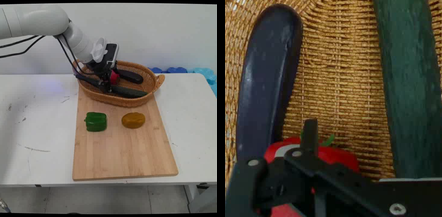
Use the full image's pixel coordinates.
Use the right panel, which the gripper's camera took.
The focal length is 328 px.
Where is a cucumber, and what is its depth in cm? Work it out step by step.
Position in the image: (409, 69)
Endpoints: (382, 72), (438, 65)
Size in pixels = √((438 − 382)² + (72 − 65)²) = 56 px
True size ≈ 3.6 cm
Depth = focal length × true size ÷ size in pixels = 328 × 3.6 ÷ 56 = 21.1 cm
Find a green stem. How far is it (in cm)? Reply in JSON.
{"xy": [329, 140], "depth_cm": 27.1}
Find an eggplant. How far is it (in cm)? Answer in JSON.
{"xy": [267, 79], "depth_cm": 25.9}
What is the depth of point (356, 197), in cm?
10.2
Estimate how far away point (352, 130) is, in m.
0.270
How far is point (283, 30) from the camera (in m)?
0.264
